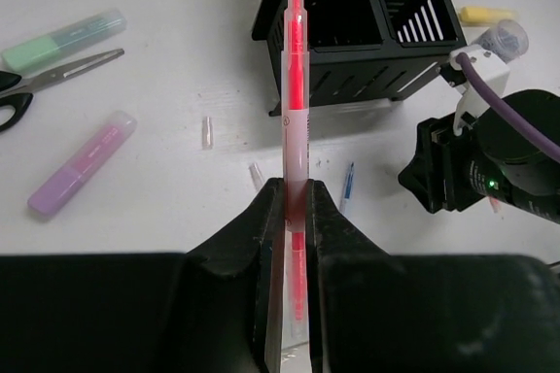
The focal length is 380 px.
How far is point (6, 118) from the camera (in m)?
0.354
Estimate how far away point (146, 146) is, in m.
0.389
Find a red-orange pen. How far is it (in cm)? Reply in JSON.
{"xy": [295, 62], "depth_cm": 13.2}
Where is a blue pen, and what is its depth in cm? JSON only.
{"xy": [348, 192], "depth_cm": 44.2}
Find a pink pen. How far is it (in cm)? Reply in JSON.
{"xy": [72, 176], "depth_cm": 34.6}
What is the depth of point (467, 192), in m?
0.374
